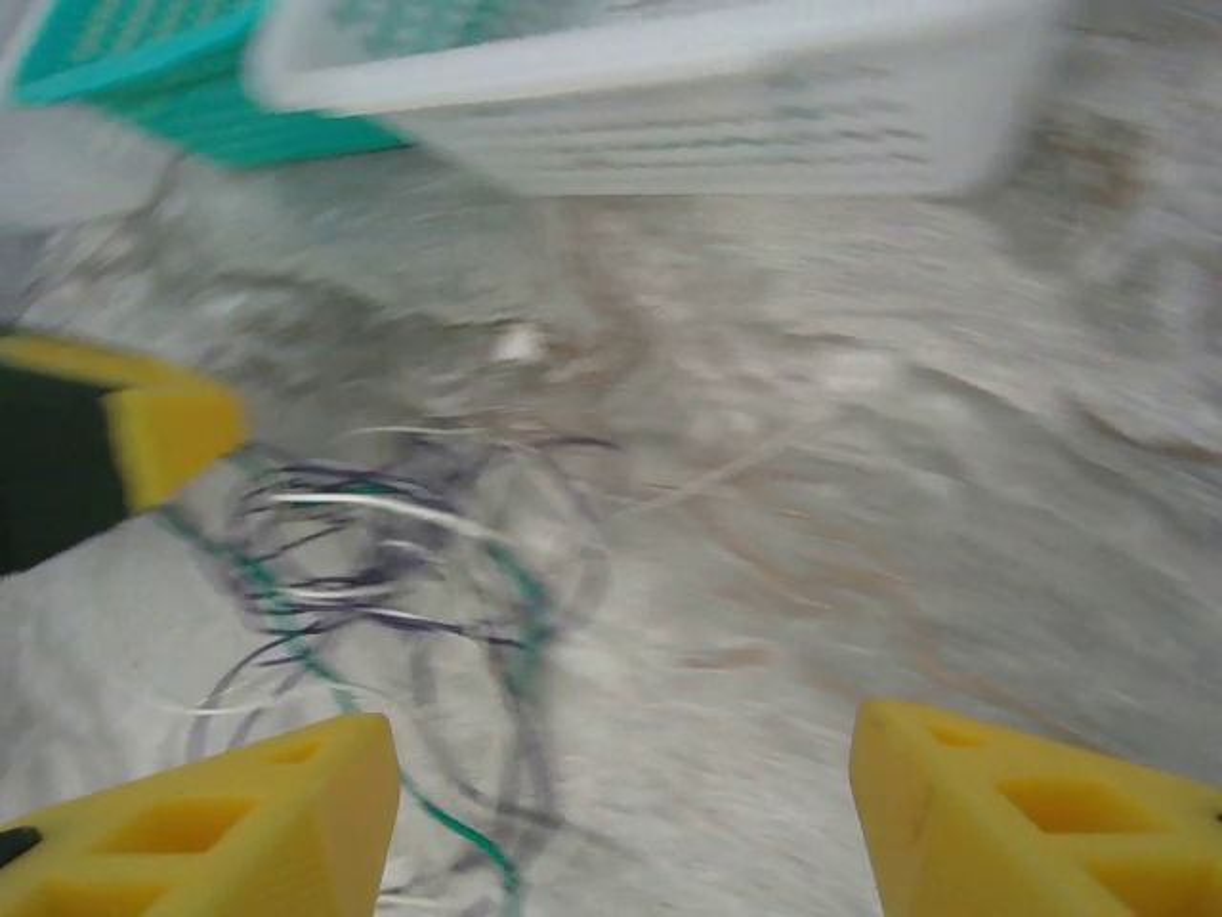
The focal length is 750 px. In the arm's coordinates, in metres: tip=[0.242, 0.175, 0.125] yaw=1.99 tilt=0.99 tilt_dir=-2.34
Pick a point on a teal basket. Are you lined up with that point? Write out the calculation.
Teal basket: pixel (149, 62)
Going straight down, the gripper lands at: (850, 772)
Error right in the picture ≈ -0.215 m
Error up in the picture ≈ 0.272 m
Picture right, in the arm's axes = (cos(yaw), sin(yaw)) = (cos(1.99), sin(1.99)) = (-0.407, 0.913)
Picture up, in the arm's axes = (-sin(yaw), cos(yaw)) = (-0.913, -0.407)
Move = error right × picture right + error up × picture up = -0.215 × (-0.407, 0.913) + 0.272 × (-0.913, -0.407) = (-0.161, -0.307) m
Target = tip + move = (0.242, 0.175) + (-0.161, -0.307) = (0.081, -0.132) m
Distance to move = √((-0.161)² + (-0.307)²) = 0.347 m
Lined up (within 0.02 m)? 0.347 ≥ 0.02, so no
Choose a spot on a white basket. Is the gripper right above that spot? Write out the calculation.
White basket: pixel (753, 96)
Going straight down, the gripper lands at: (850, 772)
Error right in the picture ≈ 0.018 m, ignoring height (the point only appears left of the landing spot because of the viewpoint)
Error up in the picture ≈ 0.149 m
Picture right, in the arm's axes = (cos(yaw), sin(yaw)) = (cos(1.99), sin(1.99)) = (-0.407, 0.913)
Picture up, in the arm's axes = (-sin(yaw), cos(yaw)) = (-0.913, -0.407)
Move = error right × picture right + error up × picture up = 0.018 × (-0.407, 0.913) + 0.149 × (-0.913, -0.407) = (-0.143, -0.044) m
Target = tip + move = (0.242, 0.175) + (-0.143, -0.044) = (0.099, 0.131) m
Distance to move = √((-0.143)² + (-0.044)²) = 0.150 m
Lined up (within 0.02 m)? 0.150 ≥ 0.02, so no
